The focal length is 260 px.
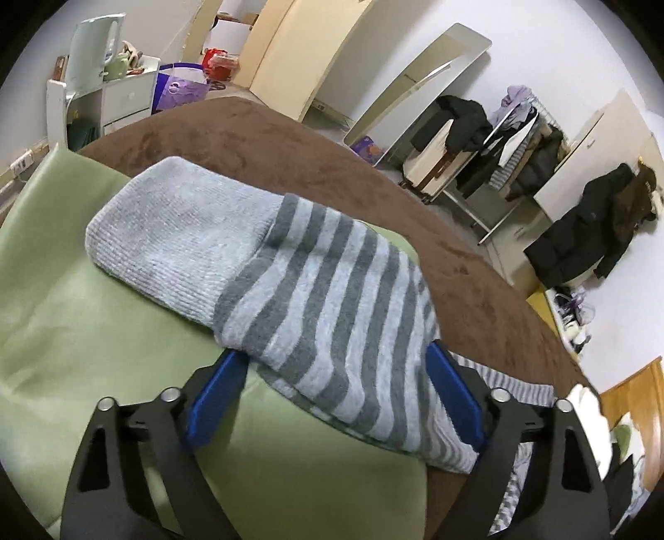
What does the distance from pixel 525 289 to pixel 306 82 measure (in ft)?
6.578

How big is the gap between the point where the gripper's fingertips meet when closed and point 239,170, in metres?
0.199

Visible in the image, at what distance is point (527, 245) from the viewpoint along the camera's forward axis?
1464 mm

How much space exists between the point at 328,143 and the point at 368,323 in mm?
341

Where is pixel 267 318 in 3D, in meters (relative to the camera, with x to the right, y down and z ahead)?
(-0.029, 0.019, 0.108)

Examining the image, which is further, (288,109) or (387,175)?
(387,175)

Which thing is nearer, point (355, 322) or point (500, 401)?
point (500, 401)

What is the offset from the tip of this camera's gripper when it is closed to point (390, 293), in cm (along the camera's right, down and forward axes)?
(3.3, -2.4, 1.5)

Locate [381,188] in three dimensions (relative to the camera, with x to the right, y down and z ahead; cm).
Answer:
(7.2, -13.3, 37.6)

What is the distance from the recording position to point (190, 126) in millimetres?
232

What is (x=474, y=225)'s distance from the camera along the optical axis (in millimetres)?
2009

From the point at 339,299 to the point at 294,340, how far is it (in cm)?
3.4

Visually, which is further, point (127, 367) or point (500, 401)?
point (127, 367)

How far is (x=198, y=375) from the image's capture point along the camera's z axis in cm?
7.7

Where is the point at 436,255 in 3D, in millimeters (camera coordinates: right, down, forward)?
(147, -28, 348)

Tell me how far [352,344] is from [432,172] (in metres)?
1.728

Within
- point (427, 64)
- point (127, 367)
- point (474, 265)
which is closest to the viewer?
point (127, 367)

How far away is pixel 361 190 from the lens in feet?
1.112

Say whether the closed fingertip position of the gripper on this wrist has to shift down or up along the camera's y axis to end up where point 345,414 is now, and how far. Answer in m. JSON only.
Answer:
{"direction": "down", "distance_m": 0.025}

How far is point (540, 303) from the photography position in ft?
4.147

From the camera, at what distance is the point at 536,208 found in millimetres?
1459

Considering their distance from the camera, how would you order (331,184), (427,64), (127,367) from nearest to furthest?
(127,367) < (331,184) < (427,64)

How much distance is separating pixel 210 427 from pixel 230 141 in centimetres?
28.8

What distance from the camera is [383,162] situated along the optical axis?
177.7 cm

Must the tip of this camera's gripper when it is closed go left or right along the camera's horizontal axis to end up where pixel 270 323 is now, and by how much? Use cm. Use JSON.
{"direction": "left", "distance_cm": 2.7}

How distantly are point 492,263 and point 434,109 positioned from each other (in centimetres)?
128.8

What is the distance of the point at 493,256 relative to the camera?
183.4 centimetres
